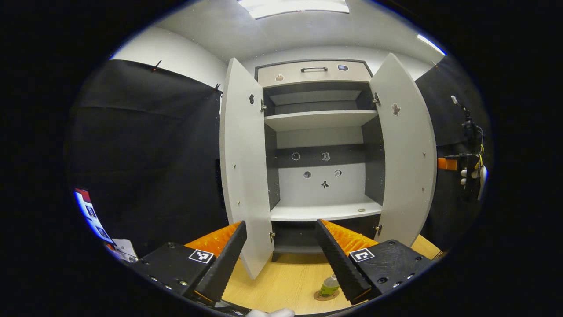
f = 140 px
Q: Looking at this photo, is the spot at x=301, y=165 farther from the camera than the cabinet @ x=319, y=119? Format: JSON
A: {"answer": true}
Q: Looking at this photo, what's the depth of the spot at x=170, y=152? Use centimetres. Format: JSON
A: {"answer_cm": 68.8}
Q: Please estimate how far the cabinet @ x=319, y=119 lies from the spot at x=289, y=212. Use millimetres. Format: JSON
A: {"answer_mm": 472}
